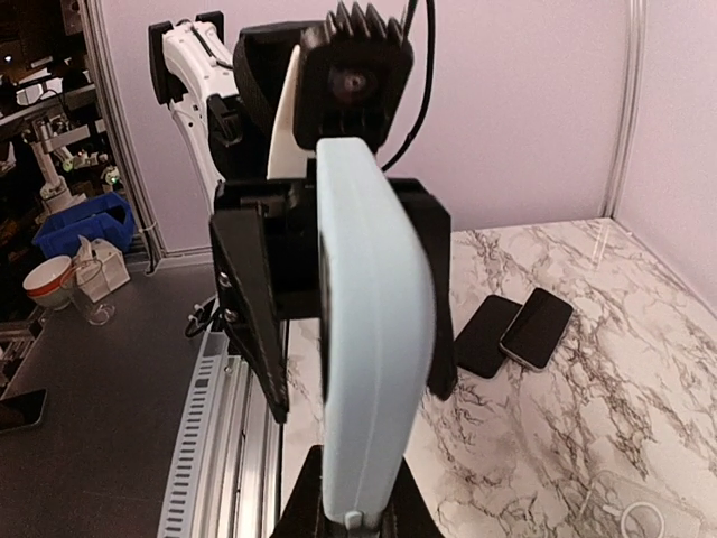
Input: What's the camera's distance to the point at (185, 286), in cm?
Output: 65.8
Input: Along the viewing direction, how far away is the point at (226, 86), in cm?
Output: 29.7
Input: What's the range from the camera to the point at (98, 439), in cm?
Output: 38.8
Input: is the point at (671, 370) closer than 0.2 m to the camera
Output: No
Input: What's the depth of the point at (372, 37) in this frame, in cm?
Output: 10.7
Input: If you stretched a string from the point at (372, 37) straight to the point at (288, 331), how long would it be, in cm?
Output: 47.7
